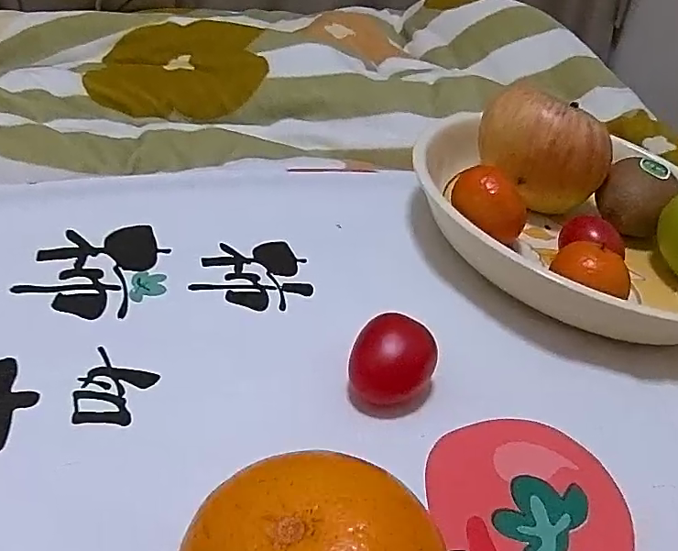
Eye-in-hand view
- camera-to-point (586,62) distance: 106.8 cm
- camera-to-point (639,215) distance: 34.2 cm
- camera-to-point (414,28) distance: 122.3 cm
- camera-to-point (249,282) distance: 29.4 cm
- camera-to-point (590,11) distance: 139.4 cm
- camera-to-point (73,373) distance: 23.9 cm
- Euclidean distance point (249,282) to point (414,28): 105.7 cm
